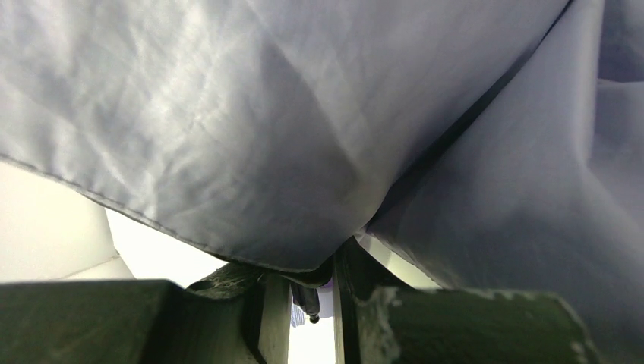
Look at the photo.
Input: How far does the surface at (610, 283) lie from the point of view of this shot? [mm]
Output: 76 millimeters
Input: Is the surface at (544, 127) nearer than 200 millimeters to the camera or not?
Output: yes
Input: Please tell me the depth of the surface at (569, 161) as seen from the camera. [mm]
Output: 88 millimeters
